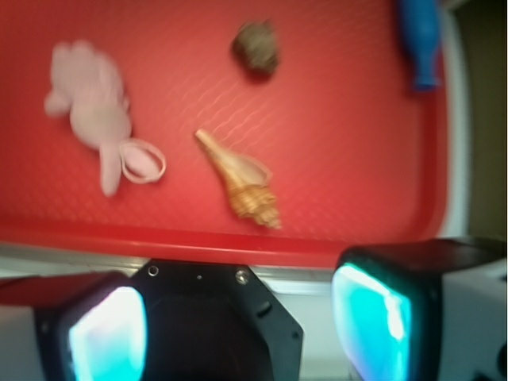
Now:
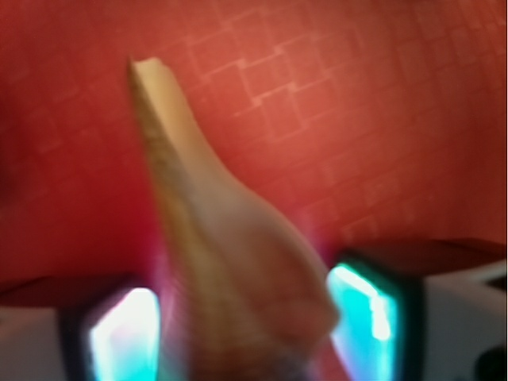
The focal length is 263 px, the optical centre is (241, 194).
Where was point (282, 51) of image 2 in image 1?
[232, 116]
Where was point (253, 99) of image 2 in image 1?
[228, 132]
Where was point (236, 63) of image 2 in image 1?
[220, 124]
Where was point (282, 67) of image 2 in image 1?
[234, 120]
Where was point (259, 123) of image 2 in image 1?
[232, 138]
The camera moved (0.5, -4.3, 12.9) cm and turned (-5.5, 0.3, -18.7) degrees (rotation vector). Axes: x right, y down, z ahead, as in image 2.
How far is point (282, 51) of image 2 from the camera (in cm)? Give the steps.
Match in image 1: (232, 116)
Lens distortion: small
Corrected for the turn = (232, 116) rotated by (5.5, -0.3, 18.7) degrees = (261, 89)
Parallax in y = 89 - 51 = 38 px
Pixels from centre = 89 - 194 = -105 px
Depth = (focal length · move down - pixels from centre · move ahead) / parallax = (263 · (-4.3) - (-105) · 12.9) / 38 = (-1130.9 - (-1354.5)) / 38 = 223.6 / 38 = 5.9 cm
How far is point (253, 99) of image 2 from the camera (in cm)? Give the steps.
Match in image 1: (228, 132)
Lens distortion: small
Corrected for the turn = (228, 132) rotated by (5.5, -0.3, 18.7) degrees = (252, 104)
Parallax in y = 104 - 99 = 5 px, too small to triangulate
Estimated depth ≈ 5.5 cm
